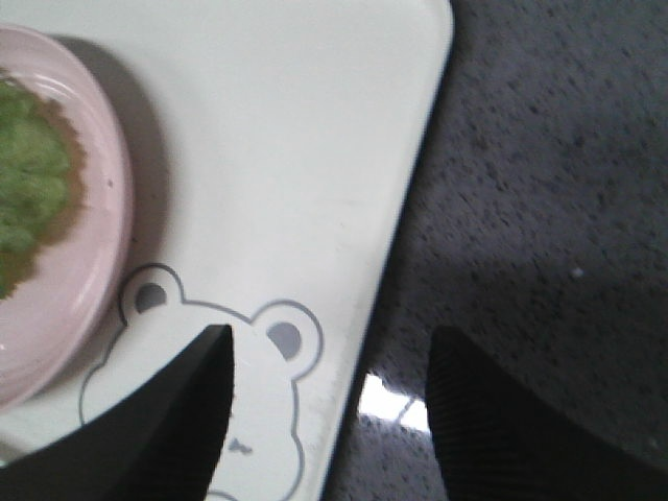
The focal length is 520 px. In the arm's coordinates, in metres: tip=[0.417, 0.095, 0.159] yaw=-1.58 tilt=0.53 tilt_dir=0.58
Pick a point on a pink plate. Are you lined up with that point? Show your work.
Pink plate: at (54, 308)
Spot straight below the gripper: (398, 328)
Gap right in the image: about -0.170 m
Gap up in the image: about 0.001 m
Image right, in the arm's axes = (cos(yaw), sin(yaw)) = (cos(-1.58), sin(-1.58)) = (-0.009, -1.000)
Image up, in the arm's axes = (-sin(yaw), cos(yaw)) = (1.000, -0.009)
Move = gap right * image right + gap up * image up = -0.170 * (-0.009, -1.000) + 0.001 * (1.000, -0.009) = (0.003, 0.170) m
Goal = tip + move = (0.417, 0.095) + (0.003, 0.170) = (0.420, 0.265) m
Distance to move = sqrt(0.003^2 + 0.170^2) = 0.170 m
Lined up (within 0.02 m)? 0.170 >= 0.02, so no
